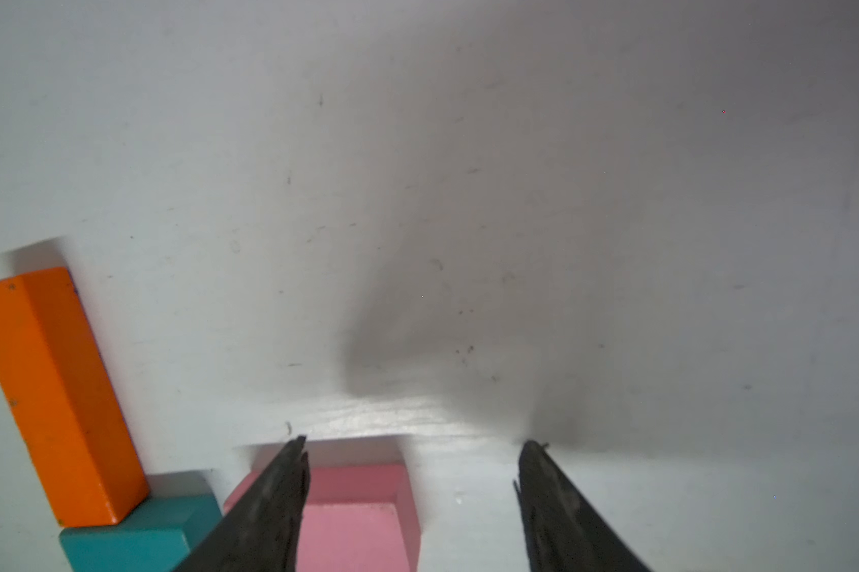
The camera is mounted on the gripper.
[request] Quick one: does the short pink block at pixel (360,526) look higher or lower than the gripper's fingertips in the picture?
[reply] lower
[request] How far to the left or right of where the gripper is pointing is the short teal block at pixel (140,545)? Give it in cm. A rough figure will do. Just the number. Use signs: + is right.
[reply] -9
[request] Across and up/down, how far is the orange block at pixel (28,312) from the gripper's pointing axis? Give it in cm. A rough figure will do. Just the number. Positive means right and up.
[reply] -12, 3
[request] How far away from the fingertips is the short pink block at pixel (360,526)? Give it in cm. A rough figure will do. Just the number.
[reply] 3
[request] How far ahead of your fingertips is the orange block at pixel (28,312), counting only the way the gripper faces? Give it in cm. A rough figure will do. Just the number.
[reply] 3
